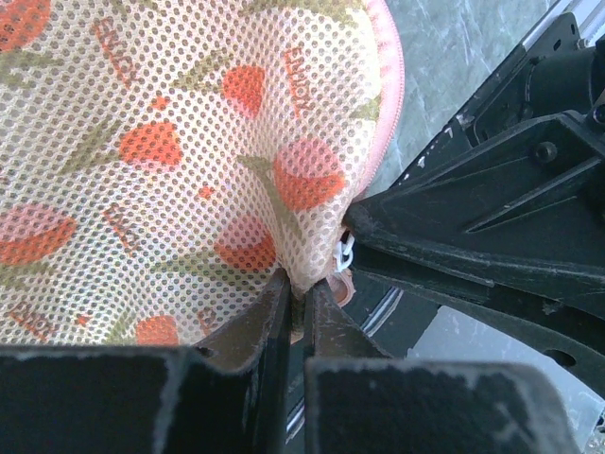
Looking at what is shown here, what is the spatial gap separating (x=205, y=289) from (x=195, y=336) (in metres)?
0.018

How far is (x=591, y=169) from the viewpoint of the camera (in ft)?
0.397

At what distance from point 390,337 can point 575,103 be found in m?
0.248

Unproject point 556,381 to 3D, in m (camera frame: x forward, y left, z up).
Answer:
(0.464, -0.301, -0.183)

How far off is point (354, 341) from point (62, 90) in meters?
0.123

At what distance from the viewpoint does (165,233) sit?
15.1cm

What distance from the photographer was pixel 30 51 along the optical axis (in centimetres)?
12.9

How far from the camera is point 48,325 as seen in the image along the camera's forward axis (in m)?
0.142

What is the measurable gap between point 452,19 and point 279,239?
285 mm

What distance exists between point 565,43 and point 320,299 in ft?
1.443

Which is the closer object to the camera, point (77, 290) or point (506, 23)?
point (77, 290)

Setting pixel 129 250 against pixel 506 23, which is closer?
pixel 129 250

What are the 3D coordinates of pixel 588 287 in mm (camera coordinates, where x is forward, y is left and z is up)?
(105, -76, -16)

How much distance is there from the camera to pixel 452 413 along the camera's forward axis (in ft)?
0.101

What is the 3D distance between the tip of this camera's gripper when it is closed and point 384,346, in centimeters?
19.0

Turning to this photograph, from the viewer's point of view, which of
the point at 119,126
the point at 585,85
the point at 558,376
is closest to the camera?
the point at 119,126

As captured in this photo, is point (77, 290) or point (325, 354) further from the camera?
point (77, 290)

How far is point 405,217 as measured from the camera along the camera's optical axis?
0.125 metres

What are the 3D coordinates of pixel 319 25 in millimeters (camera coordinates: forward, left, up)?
(118, -5, 59)

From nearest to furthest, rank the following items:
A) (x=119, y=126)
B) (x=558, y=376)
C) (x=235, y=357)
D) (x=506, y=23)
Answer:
(x=235, y=357) → (x=119, y=126) → (x=506, y=23) → (x=558, y=376)

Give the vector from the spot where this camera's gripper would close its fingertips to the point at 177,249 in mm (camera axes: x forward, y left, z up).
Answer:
(2, 46, 10)

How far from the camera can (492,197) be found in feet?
0.421

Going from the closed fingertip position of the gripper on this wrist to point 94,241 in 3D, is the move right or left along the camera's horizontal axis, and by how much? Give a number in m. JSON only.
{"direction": "left", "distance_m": 0.072}

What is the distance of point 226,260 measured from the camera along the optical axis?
154 mm

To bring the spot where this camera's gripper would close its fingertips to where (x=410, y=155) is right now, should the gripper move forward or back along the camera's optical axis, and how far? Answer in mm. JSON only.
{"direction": "forward", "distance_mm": 167}

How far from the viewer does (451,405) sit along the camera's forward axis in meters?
0.031

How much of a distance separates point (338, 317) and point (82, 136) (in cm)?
10.7
